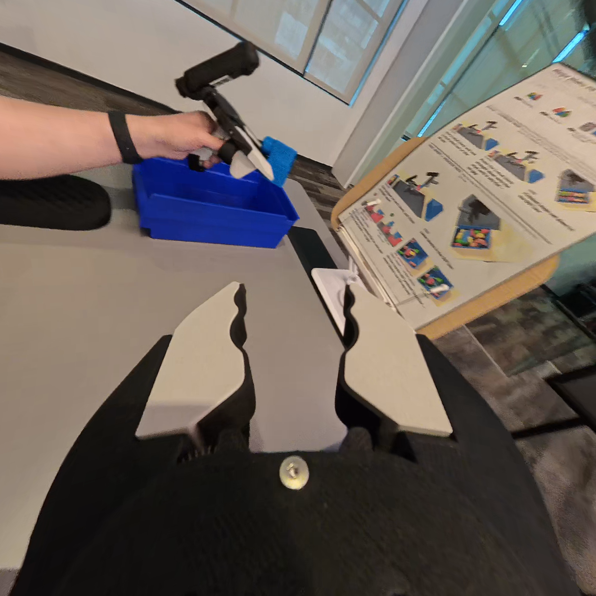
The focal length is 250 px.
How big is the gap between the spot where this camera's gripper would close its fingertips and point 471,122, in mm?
502

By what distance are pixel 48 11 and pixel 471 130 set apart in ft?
9.49

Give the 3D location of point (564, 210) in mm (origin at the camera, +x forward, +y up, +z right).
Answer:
(331, 115, 353)

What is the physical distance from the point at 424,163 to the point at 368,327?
480mm

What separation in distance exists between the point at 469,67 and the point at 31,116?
4.77 m

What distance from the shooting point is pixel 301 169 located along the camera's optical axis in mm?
3113

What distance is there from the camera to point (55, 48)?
1.83 m

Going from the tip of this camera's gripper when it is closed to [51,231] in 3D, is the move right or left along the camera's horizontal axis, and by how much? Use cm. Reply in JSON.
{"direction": "left", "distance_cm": 37.4}

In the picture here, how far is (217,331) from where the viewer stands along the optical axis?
9.3cm

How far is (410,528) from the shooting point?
0.141 feet

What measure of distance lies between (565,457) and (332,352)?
2668mm

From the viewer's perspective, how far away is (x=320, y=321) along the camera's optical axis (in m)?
0.53

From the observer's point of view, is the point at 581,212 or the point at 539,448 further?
the point at 539,448

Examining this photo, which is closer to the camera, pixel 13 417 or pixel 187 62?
pixel 13 417

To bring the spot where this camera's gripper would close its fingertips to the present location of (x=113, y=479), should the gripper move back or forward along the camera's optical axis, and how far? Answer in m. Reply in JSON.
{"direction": "back", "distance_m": 0.093}

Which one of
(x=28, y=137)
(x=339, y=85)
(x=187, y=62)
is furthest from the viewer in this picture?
(x=339, y=85)

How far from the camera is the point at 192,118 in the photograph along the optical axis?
38.4 centimetres

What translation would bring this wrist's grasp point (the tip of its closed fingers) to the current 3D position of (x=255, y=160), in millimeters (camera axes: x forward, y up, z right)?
(261, 218, -67)

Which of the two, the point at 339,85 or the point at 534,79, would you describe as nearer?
the point at 534,79

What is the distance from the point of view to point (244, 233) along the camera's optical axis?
52.5cm

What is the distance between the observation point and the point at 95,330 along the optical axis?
0.33 m

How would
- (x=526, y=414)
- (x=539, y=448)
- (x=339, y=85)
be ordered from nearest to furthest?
(x=539, y=448), (x=526, y=414), (x=339, y=85)

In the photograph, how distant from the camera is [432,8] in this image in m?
2.42

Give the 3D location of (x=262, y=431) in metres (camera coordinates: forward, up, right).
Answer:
(0.346, -0.185, -0.049)

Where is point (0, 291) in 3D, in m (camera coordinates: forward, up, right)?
(0.306, 0.008, -0.364)

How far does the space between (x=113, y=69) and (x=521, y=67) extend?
506.9cm

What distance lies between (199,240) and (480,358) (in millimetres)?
2622
